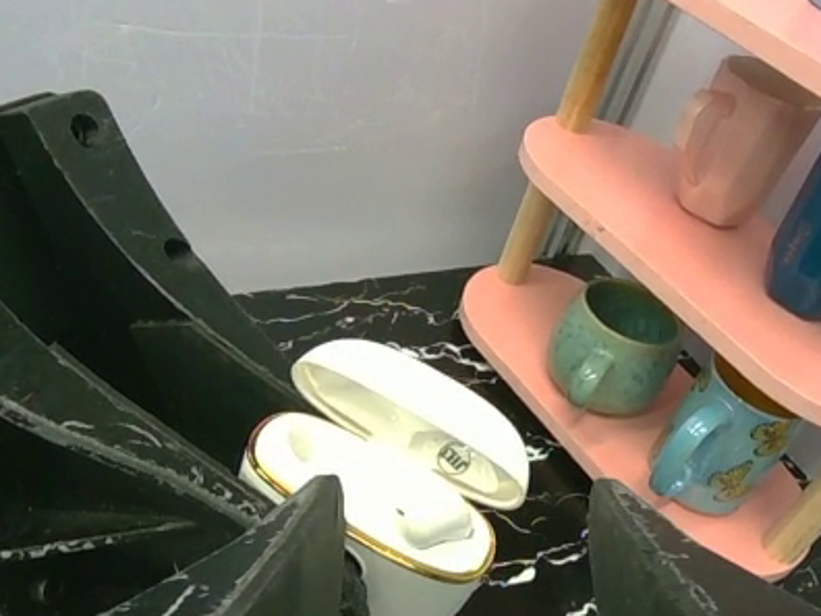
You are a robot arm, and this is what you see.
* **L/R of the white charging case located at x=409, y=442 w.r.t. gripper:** Left.
